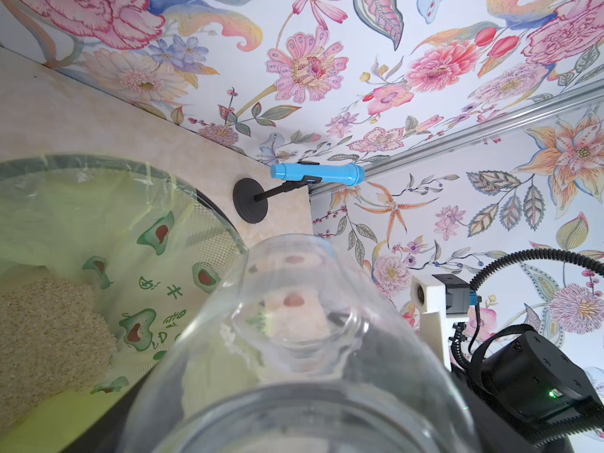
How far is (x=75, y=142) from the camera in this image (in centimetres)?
36.8

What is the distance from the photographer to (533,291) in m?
0.631

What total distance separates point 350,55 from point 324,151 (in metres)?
0.319

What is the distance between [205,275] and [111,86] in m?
0.355

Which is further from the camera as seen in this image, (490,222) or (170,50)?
(490,222)

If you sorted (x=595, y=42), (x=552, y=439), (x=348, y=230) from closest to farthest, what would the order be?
(x=552, y=439)
(x=595, y=42)
(x=348, y=230)

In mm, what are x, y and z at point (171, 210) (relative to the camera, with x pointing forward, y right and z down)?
(206, -106, -12)

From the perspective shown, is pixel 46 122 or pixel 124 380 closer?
pixel 124 380

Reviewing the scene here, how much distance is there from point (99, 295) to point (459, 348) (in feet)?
1.374

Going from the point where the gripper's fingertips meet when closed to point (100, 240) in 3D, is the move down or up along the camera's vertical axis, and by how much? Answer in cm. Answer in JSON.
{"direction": "up", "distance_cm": 3.7}

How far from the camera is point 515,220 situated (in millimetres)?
662

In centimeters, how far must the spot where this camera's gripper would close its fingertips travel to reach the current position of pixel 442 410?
4.7

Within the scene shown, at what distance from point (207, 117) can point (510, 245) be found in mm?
790

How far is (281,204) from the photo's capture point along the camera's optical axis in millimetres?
768

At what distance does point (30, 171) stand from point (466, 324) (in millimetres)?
366

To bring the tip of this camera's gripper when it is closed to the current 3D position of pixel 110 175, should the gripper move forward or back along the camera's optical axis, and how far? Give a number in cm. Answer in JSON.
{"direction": "forward", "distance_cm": 7.2}

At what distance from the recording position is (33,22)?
297 millimetres

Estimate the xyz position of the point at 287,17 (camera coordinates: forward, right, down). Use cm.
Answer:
(34.1, -2.1, -26.8)

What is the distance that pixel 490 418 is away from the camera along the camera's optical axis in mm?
65

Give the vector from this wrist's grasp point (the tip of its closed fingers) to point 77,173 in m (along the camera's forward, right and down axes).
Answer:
(0.057, -0.136, -0.079)

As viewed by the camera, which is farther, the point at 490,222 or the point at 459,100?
the point at 490,222

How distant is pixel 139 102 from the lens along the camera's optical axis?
0.442 m

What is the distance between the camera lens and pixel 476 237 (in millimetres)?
705

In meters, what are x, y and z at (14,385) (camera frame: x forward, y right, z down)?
(0.263, -0.298, 0.154)

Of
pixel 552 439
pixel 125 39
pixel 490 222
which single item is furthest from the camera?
pixel 490 222

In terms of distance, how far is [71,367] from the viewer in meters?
0.299

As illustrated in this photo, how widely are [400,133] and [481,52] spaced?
250mm
